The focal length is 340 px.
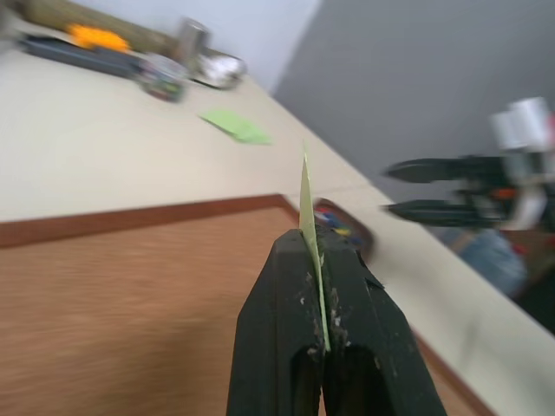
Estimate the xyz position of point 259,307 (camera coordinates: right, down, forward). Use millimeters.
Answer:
(-3, 18, 64)

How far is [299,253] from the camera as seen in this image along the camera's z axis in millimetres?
75

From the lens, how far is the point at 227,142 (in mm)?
470

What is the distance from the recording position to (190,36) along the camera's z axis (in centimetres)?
58.4

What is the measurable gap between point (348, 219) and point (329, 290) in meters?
0.382

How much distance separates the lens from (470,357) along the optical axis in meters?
0.352

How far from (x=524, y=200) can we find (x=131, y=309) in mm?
291

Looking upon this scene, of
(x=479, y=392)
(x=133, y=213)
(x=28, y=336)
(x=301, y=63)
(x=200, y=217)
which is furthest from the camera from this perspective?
(x=301, y=63)

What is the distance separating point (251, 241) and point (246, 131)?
0.282 meters

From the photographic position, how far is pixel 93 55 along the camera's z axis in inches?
17.55

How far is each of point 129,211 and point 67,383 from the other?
0.420 feet

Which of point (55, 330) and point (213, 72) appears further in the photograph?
point (213, 72)

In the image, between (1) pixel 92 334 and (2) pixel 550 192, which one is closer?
(1) pixel 92 334

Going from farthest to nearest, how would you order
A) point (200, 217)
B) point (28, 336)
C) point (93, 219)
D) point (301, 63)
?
1. point (301, 63)
2. point (200, 217)
3. point (93, 219)
4. point (28, 336)

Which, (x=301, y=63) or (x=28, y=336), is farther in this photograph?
(x=301, y=63)

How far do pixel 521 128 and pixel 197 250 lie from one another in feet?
0.833

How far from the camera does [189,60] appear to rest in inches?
23.75

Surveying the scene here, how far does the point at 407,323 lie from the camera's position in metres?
0.062

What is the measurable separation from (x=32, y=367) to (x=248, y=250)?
16.6cm

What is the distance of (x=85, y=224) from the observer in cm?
22.1

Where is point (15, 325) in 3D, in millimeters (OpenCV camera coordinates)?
(-121, 53, 155)

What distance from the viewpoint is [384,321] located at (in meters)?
0.062

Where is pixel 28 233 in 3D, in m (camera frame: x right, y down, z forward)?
(-0.144, 0.013, 0.194)
